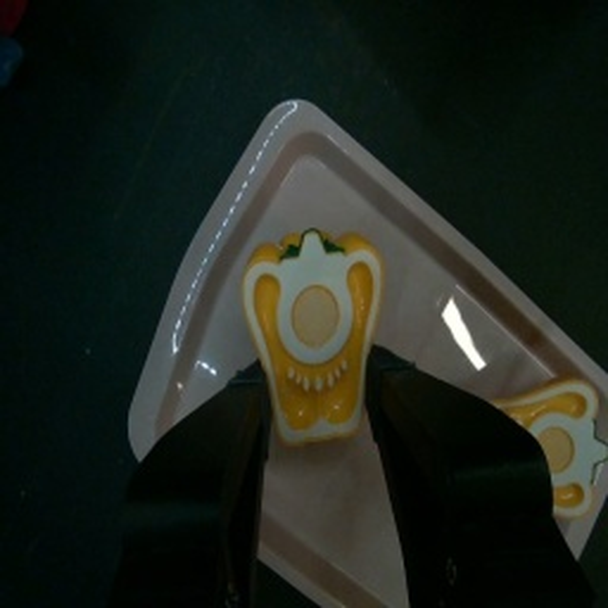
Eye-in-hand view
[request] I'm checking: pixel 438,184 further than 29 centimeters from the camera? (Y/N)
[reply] N.
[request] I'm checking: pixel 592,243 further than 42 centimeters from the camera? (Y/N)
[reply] N.
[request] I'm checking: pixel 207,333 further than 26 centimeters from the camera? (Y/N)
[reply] N.
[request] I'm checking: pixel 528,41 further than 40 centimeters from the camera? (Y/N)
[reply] N.
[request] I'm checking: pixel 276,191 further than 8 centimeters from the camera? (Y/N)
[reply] Y.
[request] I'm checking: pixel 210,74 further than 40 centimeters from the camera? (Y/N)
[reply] N.
